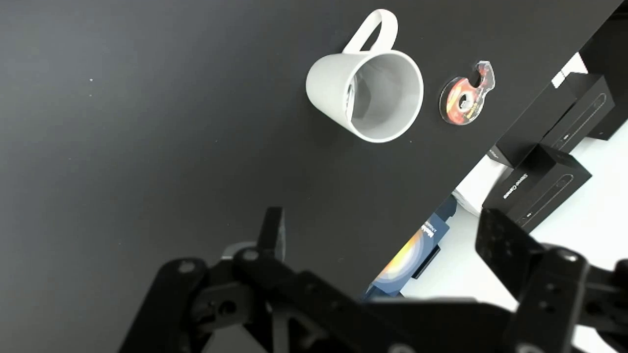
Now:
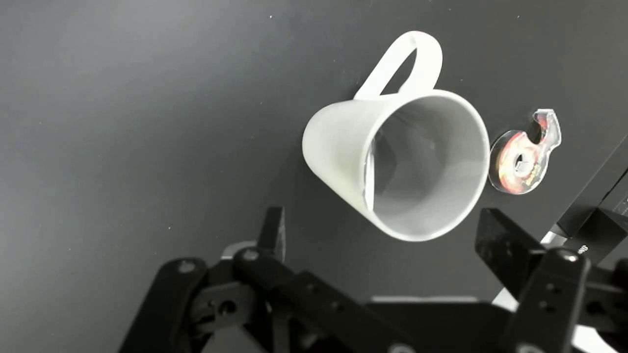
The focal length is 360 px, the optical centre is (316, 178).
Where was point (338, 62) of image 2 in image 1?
[332, 24]
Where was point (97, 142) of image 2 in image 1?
[170, 80]
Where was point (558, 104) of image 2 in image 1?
[495, 57]
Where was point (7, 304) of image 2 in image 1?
[115, 188]
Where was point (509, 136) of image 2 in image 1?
[455, 81]
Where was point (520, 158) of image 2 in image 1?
[463, 97]
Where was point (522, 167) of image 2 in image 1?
[465, 105]
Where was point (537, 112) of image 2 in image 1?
[479, 63]
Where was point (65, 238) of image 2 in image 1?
[150, 145]
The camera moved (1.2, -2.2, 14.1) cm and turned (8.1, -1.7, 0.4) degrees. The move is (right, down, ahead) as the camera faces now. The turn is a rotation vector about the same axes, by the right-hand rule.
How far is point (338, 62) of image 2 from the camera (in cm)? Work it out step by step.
In image 1: (332, 24)
Lens distortion: small
With the camera's turn undone = (332, 24) rotated by (-8.1, 1.7, -0.4) degrees = (341, 81)
Parallax in y = 81 − 62 = 19 px
Pixels from centre = 81 − 178 = -97 px
Depth = (focal length × move down − pixels from centre × move ahead) ÷ parallax = (360 × (-2.2) − (-97) × 14.1) ÷ 19 = (-792 − (-1367.7)) ÷ 19 = 575.7 ÷ 19 = 30.3 cm
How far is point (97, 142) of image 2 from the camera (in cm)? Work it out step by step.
In image 1: (170, 80)
Lens distortion: small
With the camera's turn undone = (170, 80) rotated by (-8.1, 1.7, -0.4) degrees = (186, 135)
Parallax in x = 186 − 97 = 89 px
Pixels from centre = 186 − 316 = -130 px
Depth = (focal length × move right − pixels from centre × move ahead) ÷ parallax = (360 × 1.2 − (-130) × 14.1) ÷ 89 = (432 − (-1833)) ÷ 89 = 2265 ÷ 89 = 25.4 cm
